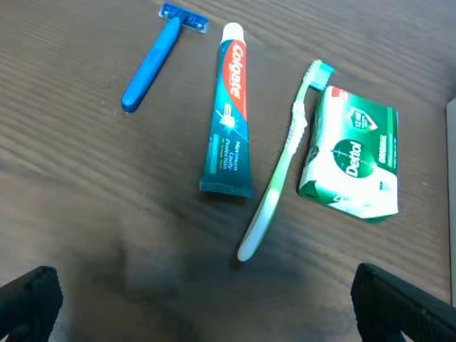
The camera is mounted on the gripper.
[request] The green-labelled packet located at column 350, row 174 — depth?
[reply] 187 mm
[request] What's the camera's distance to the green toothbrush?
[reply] 254 mm
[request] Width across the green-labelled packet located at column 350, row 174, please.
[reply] 54 mm
